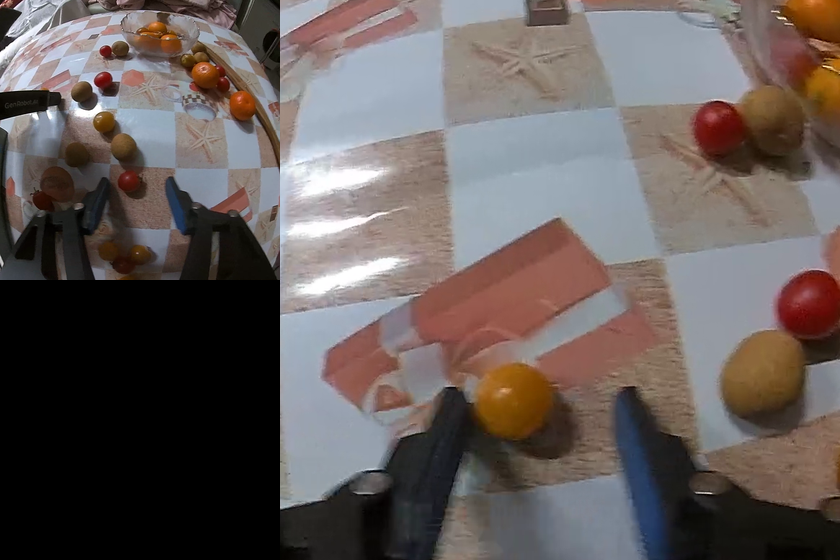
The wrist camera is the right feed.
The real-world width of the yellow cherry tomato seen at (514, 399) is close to 0.02m.
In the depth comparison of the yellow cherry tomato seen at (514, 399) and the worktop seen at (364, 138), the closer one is the yellow cherry tomato.
